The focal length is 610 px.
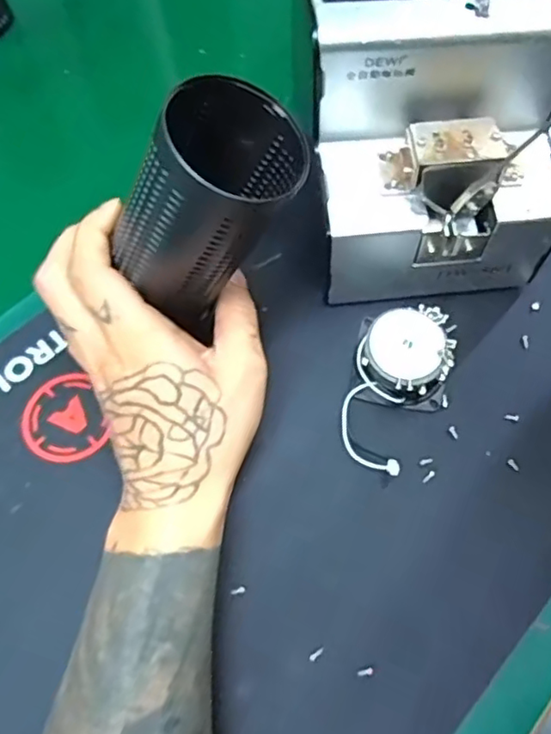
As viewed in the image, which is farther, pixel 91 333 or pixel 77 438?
pixel 77 438

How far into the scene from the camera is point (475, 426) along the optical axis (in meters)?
0.33

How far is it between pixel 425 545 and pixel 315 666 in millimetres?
75

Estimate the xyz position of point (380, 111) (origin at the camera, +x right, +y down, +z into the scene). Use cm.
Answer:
(5.5, -13.4, 30.5)

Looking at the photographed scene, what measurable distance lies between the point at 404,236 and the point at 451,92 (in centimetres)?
7.6

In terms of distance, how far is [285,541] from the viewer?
31.6 centimetres

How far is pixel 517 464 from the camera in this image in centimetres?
32.2

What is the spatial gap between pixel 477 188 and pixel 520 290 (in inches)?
3.80

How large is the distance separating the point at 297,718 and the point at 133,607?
3.75 inches

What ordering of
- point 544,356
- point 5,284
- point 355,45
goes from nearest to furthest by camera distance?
point 355,45 < point 544,356 < point 5,284

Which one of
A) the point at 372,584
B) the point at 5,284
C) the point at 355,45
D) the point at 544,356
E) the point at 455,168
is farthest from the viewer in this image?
the point at 5,284

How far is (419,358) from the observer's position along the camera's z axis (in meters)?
0.32

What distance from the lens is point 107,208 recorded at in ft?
0.94

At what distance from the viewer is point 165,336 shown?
27.0 cm

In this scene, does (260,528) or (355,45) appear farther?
(260,528)

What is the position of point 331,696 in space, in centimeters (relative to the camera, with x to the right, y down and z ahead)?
(2.7, 14.7, 29.1)

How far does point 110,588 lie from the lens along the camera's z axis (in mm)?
270

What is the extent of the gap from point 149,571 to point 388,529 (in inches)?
4.73

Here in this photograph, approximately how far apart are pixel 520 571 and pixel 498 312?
14.3 cm

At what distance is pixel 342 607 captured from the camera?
0.31 m

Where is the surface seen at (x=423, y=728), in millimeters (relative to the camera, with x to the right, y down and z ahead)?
(68, 160, 285)

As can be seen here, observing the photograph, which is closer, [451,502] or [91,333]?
[91,333]

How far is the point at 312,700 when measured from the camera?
0.29 meters
